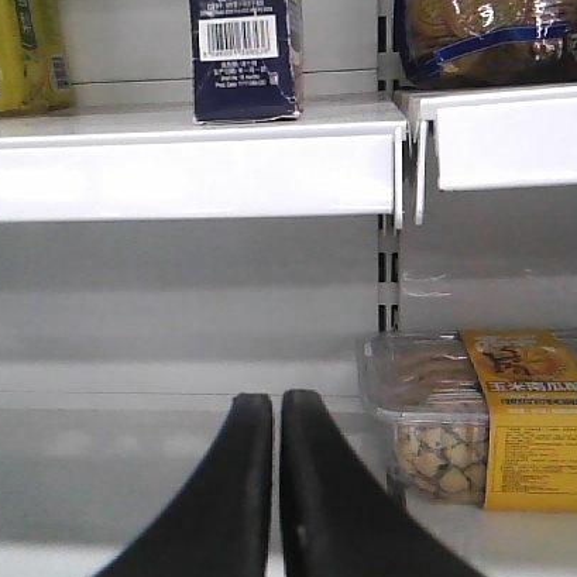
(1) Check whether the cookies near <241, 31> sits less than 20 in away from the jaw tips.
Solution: Yes
